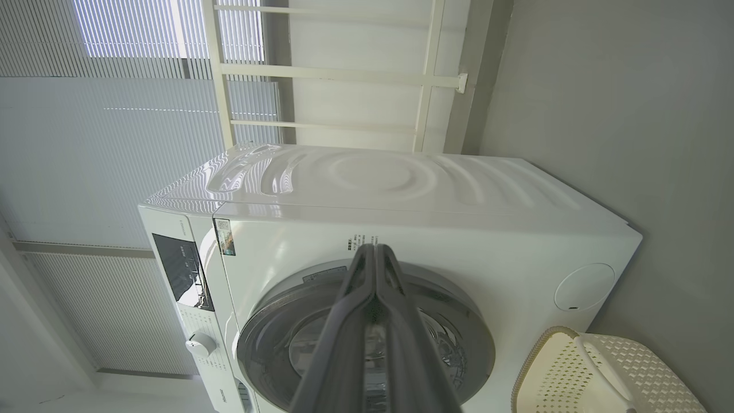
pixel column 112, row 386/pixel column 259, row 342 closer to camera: Pixel column 259, row 342
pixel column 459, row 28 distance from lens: 103.2 centimeters
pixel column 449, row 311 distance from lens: 41.1 centimeters
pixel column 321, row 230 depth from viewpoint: 40.3 centimeters
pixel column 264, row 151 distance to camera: 63.4 centimeters
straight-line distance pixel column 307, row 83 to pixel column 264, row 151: 55.8 centimeters
